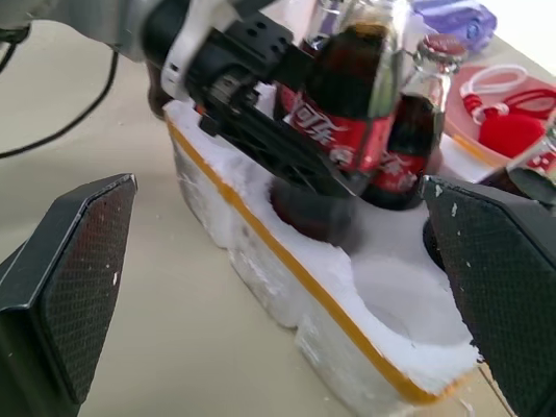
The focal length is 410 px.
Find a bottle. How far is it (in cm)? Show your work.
Position in the image: (415, 135)
Opposite edges: (388, 209), (451, 35)
Span in the image = √((451 - 388)² + (209 - 35)²) = 185 px
Real span ≈ 12.3 cm
Depth = focal length × real span / span in the image = 410 × 12.3 / 185 = 27.3 cm
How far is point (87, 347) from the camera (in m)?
0.071
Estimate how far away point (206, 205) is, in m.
0.315
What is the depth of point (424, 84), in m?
0.257
